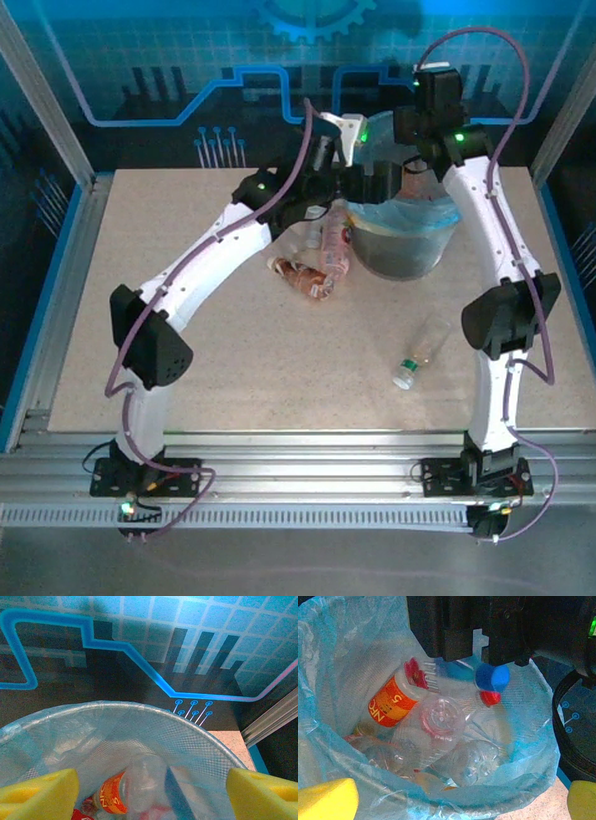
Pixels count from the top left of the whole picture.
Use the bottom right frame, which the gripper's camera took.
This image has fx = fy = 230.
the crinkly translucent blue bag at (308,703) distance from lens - 6 inches
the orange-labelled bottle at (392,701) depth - 13 inches
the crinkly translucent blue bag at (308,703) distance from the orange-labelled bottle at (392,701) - 7 inches
